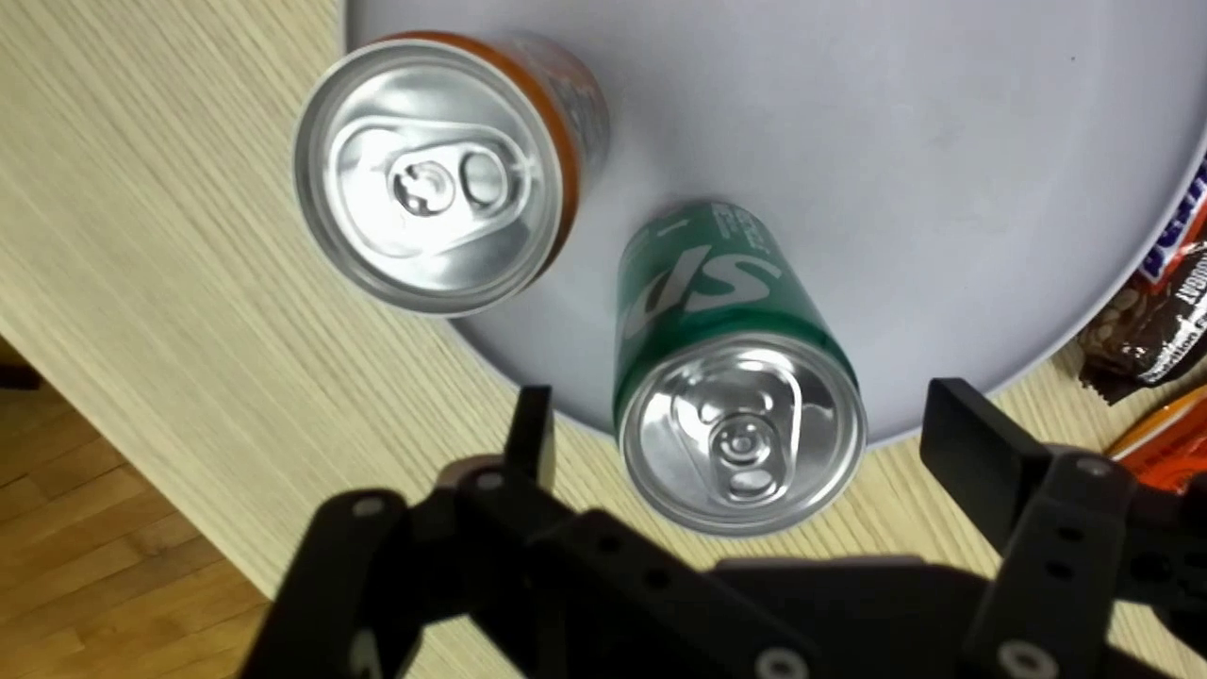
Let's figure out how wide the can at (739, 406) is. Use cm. Approximately 5.0 cm.
